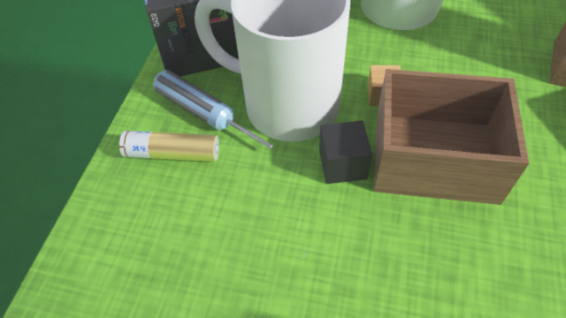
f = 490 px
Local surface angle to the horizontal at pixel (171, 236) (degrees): 0
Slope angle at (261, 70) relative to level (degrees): 90
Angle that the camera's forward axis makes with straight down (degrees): 35
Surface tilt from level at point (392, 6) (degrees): 84
